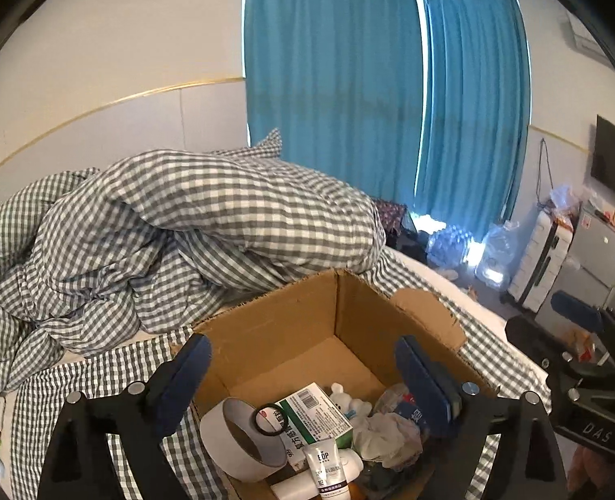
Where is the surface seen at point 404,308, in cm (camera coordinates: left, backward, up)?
(-11.4, -27.4, -6.7)

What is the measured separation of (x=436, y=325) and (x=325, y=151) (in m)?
1.523

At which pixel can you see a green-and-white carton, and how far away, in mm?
(316, 416), 219 mm

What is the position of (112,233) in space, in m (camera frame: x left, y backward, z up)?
(0.326, -0.325, 0.034)

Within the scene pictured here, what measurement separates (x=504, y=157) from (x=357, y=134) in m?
1.173

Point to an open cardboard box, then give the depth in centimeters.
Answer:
(296, 315), 34.9 centimeters

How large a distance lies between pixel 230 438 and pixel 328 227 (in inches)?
11.21

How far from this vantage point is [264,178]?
0.351 meters

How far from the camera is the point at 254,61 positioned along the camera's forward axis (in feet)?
3.436

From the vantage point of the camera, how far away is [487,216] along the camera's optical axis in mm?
1649

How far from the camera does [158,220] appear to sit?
33.4 centimetres

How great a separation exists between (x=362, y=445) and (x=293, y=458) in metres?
0.078

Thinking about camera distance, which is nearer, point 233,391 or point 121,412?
point 121,412

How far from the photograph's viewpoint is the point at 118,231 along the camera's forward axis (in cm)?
33.3

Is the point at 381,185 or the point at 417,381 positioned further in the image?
the point at 381,185

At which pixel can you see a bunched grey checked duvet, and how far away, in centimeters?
[191,218], 32.1 centimeters

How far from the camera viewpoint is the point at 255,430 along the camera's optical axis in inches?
7.65

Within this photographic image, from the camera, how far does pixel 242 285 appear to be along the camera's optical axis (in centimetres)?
38.9

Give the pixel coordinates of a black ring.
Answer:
[267,421]

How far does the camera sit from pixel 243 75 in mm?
1033

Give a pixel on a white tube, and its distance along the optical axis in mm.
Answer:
[328, 465], 173 mm

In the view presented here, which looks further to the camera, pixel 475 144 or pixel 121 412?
pixel 475 144

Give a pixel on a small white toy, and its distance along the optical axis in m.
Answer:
(344, 400), 0.278 m
